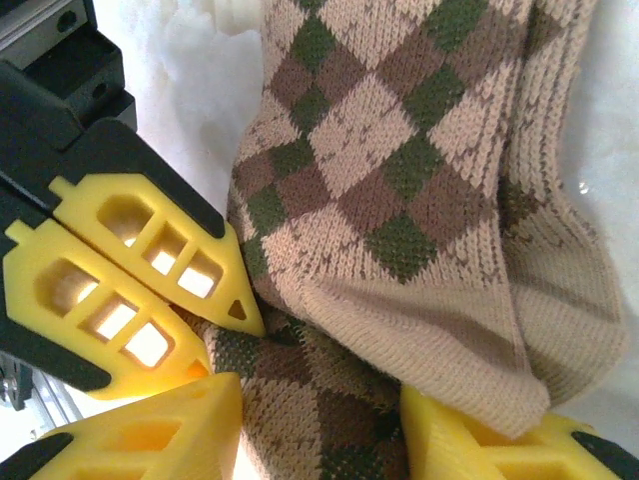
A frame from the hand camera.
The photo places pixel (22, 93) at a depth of 79 millimeters.
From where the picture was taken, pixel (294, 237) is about 98 millimeters away.
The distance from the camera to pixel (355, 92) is 95 millimeters.
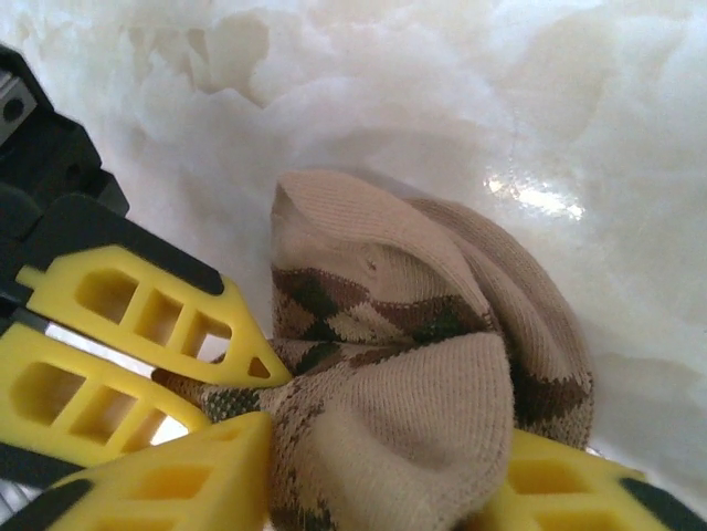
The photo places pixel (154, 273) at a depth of 98 millimeters.
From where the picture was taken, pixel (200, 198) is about 162 millimeters away.
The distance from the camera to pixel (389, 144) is 118 millimeters.
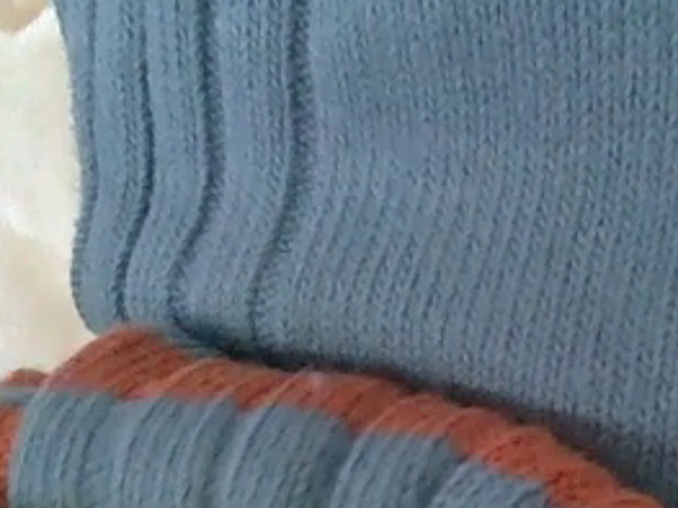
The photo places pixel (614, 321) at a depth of 93 millimeters.
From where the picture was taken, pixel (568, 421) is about 95 millimeters away.
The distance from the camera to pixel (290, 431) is 90 millimeters.
